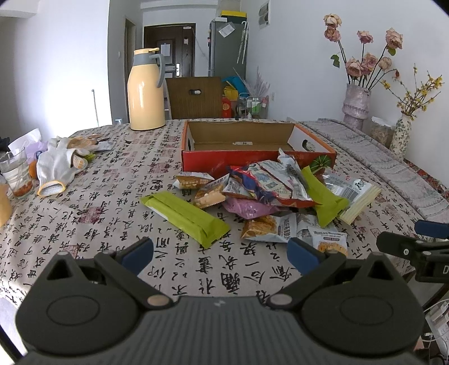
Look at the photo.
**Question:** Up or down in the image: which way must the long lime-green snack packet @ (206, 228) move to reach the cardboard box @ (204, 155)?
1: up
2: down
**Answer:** 1: up

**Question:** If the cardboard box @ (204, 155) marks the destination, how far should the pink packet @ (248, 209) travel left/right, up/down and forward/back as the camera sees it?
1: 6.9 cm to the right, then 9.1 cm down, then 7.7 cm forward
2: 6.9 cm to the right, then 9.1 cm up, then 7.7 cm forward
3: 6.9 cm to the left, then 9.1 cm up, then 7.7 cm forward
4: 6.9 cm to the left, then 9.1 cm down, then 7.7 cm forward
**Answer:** 3: 6.9 cm to the left, then 9.1 cm up, then 7.7 cm forward

